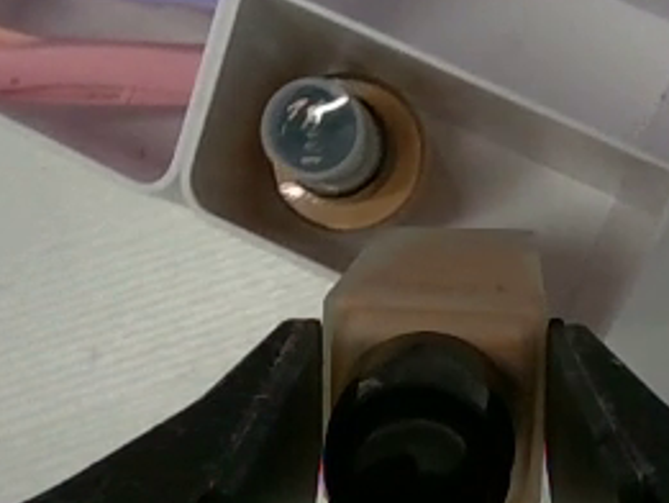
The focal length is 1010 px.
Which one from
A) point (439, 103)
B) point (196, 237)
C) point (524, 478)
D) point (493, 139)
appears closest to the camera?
point (524, 478)

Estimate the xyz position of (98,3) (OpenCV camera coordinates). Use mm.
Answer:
(-67, -71, 295)

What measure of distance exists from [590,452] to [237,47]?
0.131m

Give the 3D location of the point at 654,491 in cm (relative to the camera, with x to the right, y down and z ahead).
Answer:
(2.6, 2.0, 8.1)

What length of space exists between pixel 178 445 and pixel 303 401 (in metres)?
0.026

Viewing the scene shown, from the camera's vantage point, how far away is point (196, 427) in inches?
4.08

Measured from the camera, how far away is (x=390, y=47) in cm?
18.9

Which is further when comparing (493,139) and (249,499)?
(493,139)

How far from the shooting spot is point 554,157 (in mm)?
243

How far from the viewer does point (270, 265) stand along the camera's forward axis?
288 mm

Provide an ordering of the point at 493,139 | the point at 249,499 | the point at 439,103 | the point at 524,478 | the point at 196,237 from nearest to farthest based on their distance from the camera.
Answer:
the point at 249,499, the point at 524,478, the point at 439,103, the point at 493,139, the point at 196,237

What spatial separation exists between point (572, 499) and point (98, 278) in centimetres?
21.3

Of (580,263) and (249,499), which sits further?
(580,263)

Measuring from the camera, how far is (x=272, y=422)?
105 millimetres

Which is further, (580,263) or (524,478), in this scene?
(580,263)

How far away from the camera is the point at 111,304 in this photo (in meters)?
0.297

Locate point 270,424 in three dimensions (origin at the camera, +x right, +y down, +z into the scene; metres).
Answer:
(-0.006, 0.017, 0.104)

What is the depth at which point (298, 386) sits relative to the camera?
0.119 metres

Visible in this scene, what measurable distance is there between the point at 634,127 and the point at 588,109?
1.3cm

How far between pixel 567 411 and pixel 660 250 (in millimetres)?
169

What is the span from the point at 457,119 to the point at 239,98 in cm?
6.3

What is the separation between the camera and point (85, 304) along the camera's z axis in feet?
0.978

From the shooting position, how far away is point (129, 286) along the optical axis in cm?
29.6
